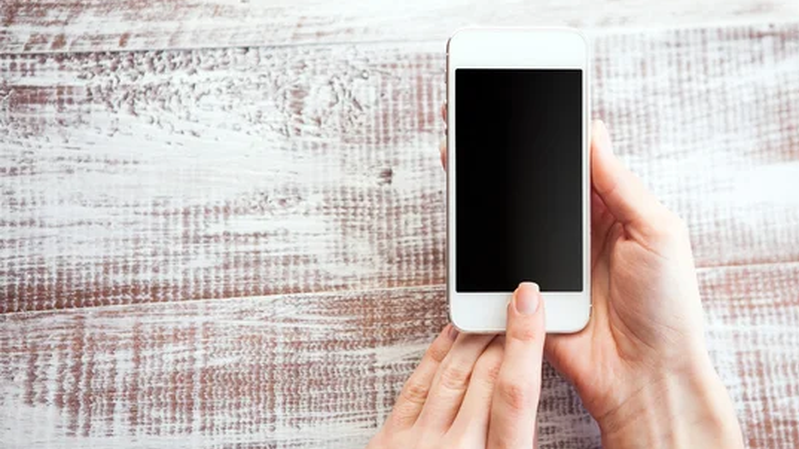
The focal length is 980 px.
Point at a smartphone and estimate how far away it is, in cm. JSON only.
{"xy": [518, 174], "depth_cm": 40.0}
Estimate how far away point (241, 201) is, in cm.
43.7
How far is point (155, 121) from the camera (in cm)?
44.0
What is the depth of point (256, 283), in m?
0.435
